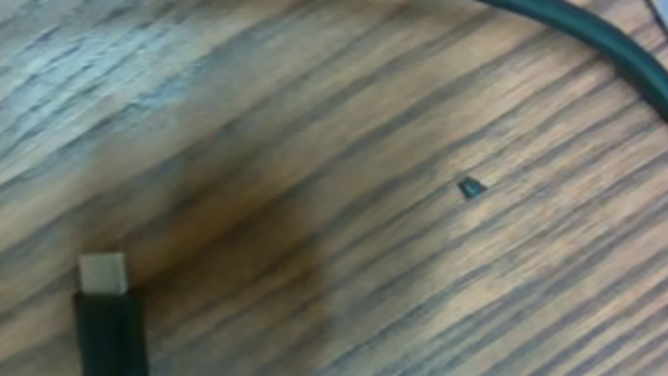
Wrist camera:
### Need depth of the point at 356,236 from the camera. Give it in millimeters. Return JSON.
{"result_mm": 128}

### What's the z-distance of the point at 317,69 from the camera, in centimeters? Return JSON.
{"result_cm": 12.5}

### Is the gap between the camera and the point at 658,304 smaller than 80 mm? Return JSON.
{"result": false}

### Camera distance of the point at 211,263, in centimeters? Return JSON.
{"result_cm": 12.2}

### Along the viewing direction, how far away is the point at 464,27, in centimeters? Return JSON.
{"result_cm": 13.0}

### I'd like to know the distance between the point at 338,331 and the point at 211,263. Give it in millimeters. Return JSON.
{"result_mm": 27}

